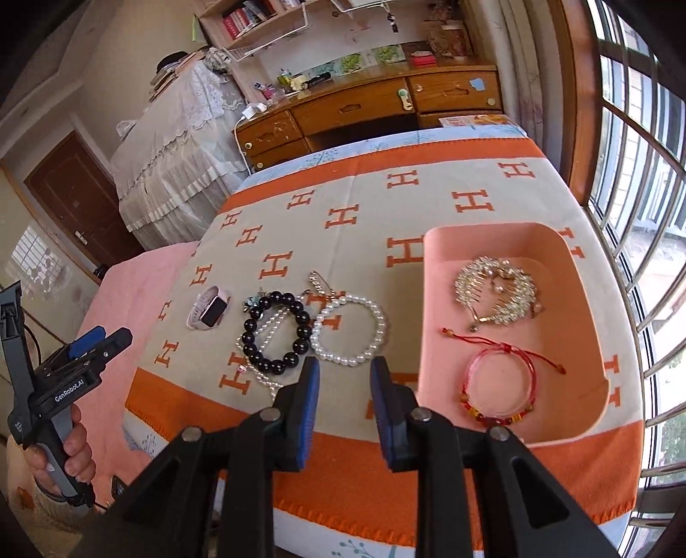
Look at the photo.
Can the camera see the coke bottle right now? no
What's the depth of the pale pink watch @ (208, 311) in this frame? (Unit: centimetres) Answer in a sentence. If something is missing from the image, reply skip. Its depth is about 31 cm.
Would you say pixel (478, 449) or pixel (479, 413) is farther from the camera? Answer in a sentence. The farther one is pixel (479, 413).
